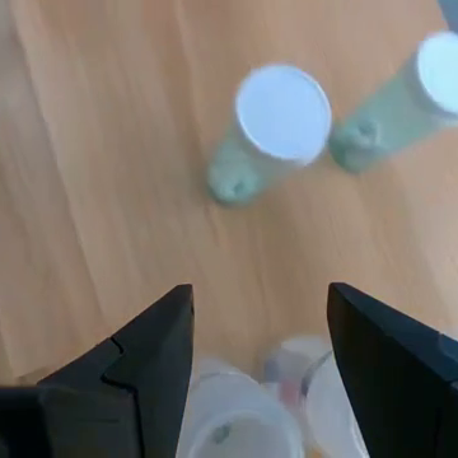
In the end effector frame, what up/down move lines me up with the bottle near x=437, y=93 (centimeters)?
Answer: 5.1 cm up
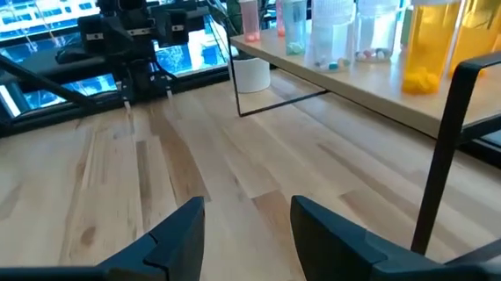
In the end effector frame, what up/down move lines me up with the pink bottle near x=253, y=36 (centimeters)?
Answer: 7.8 cm up
